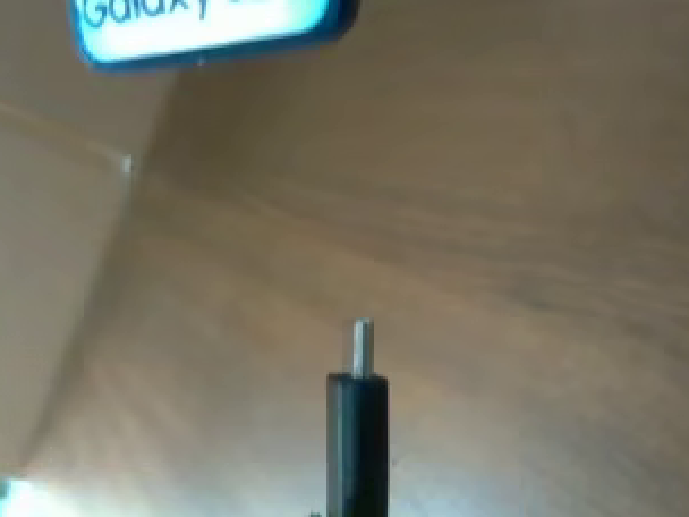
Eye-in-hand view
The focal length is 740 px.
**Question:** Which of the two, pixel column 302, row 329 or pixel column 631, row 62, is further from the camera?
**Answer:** pixel column 302, row 329

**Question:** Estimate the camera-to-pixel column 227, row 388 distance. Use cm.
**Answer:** 52.4

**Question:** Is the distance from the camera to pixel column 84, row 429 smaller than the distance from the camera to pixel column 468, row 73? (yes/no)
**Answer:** no

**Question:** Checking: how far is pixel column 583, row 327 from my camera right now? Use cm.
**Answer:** 29.6

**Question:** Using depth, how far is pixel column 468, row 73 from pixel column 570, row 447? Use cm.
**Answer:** 22.5

